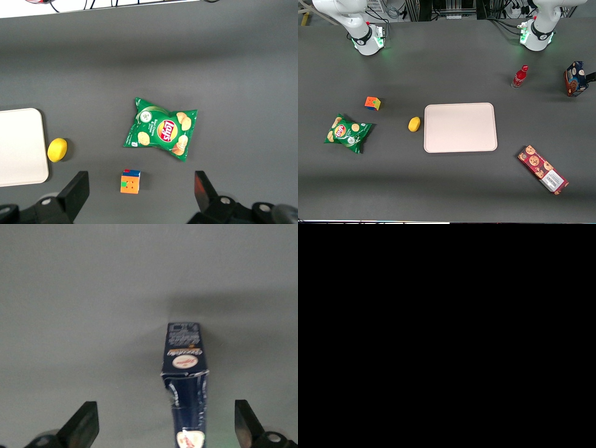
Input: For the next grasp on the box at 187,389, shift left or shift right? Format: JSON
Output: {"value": "right"}
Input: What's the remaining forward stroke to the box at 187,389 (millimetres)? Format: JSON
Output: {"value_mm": 45}
